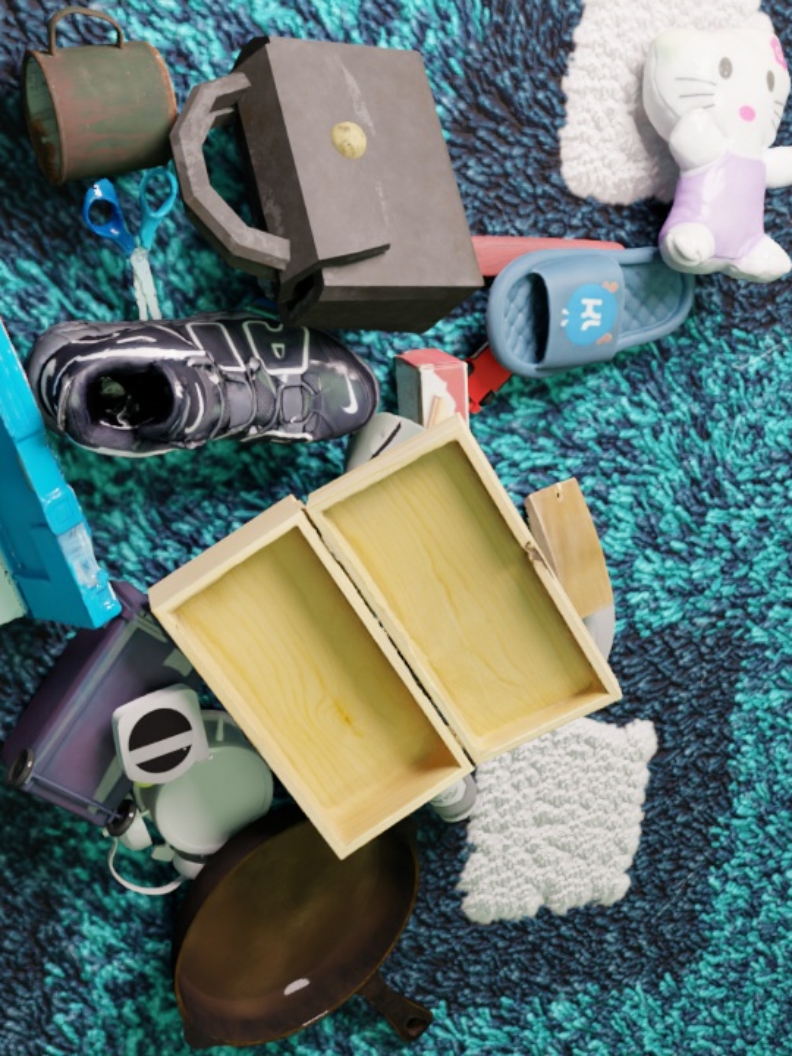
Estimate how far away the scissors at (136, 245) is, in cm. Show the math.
Edges: (162, 168), (140, 320)
True size parallel to the image plane: about 10.6 cm
Apparent size = sqrt((162 - 140)^2 + (320 - 168)^2) = 154 px
Focal length: about 1350 px
Depth = focal length * true size / apparent size = 1350 * 10.6 / 154 = 92.9 cm
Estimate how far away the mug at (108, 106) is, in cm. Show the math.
Edges: (82, 6), (82, 180)
True size parallel to the image plane: about 11.3 cm
Apparent size = 180 - 6 = 174 px
Depth = focal length * true size / apparent size = 1350 * 11.3 / 174 = 87.7 cm
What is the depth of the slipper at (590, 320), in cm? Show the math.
Edges: (486, 327), (693, 275)
True size parallel to the image plane: about 17.1 cm
Apparent size = sqrt((693 - 486)^2 + (327 - 275)^2) = 213 px
Depth = focal length * true size / apparent size = 1350 * 17.1 / 213 = 108.4 cm
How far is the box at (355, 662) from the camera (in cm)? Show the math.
Edges: (223, 707), (529, 528)
True size parallel to the image plane: about 25.3 cm
Apparent size = sqrt((529 - 223)^2 + (707 - 528)^2) = 355 px
Depth = focal length * true size / apparent size = 1350 * 25.3 / 355 = 96.2 cm
